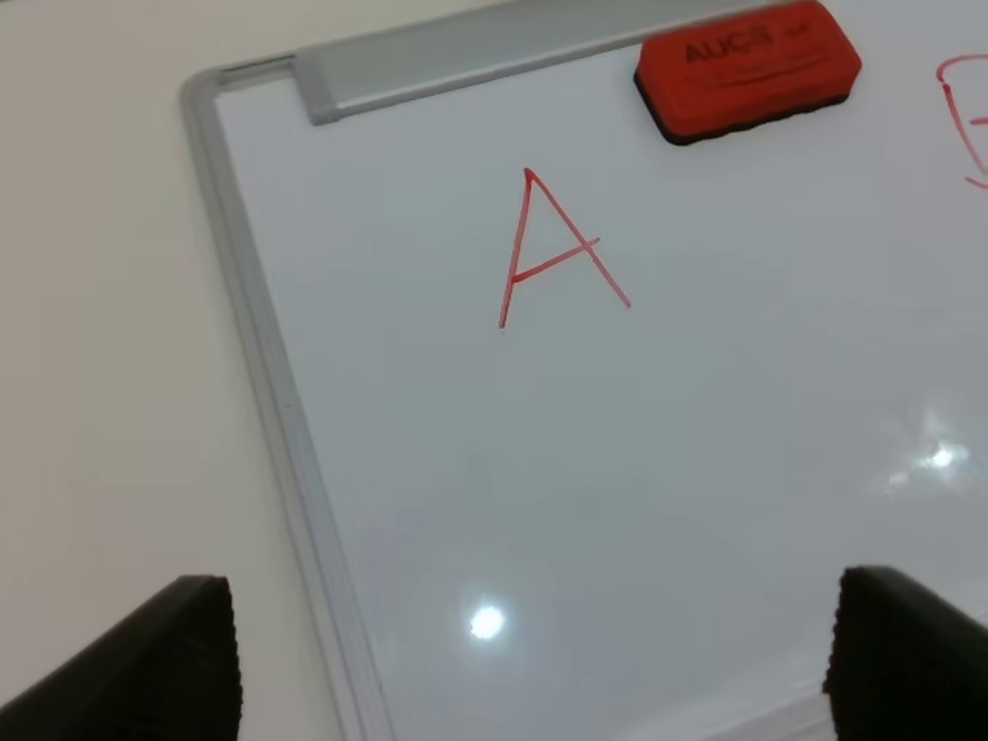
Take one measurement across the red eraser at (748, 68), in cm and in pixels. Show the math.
Actual span: about 10.9 cm
Edge pixels: (644, 96), (849, 43)
Span in pixels = sqrt((849 - 644)^2 + (96 - 43)^2) = 212 px
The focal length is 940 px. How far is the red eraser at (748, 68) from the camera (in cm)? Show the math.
Depth = focal length * actual span / span in pixels = 940 * 10.9 / 212 = 48.3 cm
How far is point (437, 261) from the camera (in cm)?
43.2
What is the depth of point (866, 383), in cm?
41.6
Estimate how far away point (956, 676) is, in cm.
8.8
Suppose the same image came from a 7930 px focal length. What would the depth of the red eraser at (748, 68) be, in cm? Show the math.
Depth = focal length * actual span / span in pixels = 7930 * 10.9 / 212 = 407.7 cm
